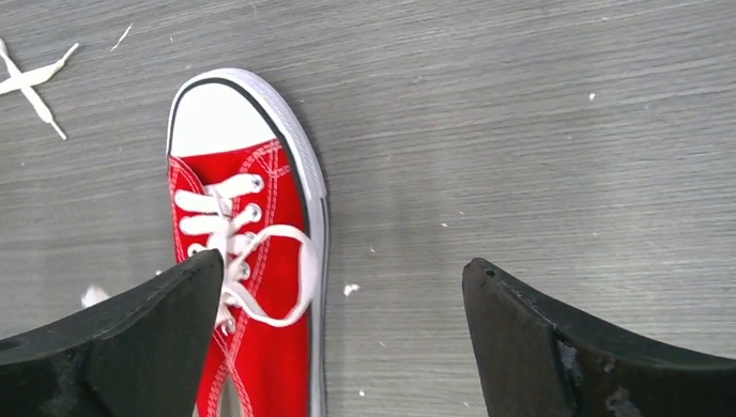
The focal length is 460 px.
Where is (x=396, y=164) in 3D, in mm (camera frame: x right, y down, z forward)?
(16, -26, 275)

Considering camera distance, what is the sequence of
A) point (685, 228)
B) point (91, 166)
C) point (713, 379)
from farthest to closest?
point (91, 166) > point (685, 228) > point (713, 379)

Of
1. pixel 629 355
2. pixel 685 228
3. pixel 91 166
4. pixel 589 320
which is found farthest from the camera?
pixel 91 166

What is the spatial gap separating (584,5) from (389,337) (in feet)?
0.700

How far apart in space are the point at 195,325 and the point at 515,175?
19.3 cm

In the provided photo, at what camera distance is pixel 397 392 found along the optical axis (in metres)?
0.272

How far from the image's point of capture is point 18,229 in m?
0.343

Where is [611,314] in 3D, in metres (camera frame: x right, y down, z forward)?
(0.128, 0.056, 0.247)

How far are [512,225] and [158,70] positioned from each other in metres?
0.255

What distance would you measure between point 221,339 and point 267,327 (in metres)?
0.025

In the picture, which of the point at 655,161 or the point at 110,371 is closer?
the point at 110,371

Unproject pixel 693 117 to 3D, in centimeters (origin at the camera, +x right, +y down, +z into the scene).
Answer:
(16.5, -4.6, 24.0)

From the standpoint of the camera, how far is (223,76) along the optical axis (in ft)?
0.834

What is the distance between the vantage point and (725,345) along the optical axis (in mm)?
234

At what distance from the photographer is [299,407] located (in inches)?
9.75

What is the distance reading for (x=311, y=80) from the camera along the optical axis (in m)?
0.289

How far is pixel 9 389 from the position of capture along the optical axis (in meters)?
0.055

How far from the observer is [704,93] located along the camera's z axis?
23.9 cm

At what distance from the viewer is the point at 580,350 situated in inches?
3.03

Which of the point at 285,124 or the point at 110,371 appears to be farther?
the point at 285,124

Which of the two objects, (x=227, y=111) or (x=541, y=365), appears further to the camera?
(x=227, y=111)

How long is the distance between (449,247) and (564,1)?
0.148 m

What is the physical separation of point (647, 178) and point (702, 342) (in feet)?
0.285
